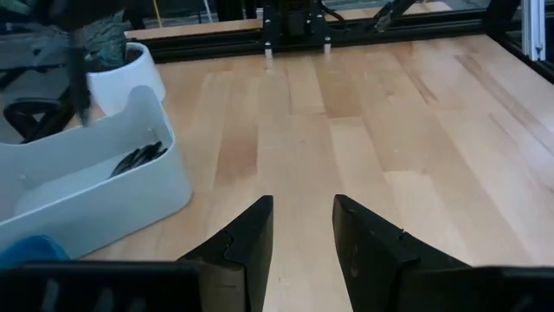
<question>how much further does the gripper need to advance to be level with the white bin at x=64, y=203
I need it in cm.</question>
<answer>approx. 9.0 cm</answer>
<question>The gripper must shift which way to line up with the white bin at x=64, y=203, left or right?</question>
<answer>left</answer>
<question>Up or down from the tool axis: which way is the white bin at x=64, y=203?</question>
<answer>down</answer>
